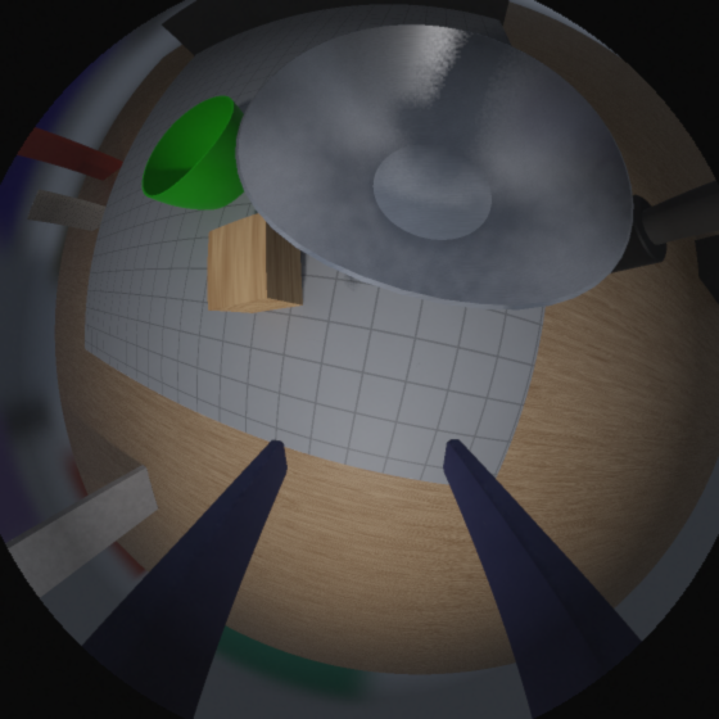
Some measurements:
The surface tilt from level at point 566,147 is 60 degrees.
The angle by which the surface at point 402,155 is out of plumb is 88 degrees.
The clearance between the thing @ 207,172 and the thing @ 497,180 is 6.2 cm.
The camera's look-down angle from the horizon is 78 degrees.
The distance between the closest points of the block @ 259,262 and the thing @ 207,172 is 6.0 cm.
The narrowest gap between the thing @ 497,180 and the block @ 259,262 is 3.4 cm.
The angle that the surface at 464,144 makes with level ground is 57 degrees.
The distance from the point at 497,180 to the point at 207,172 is 25.6 cm.
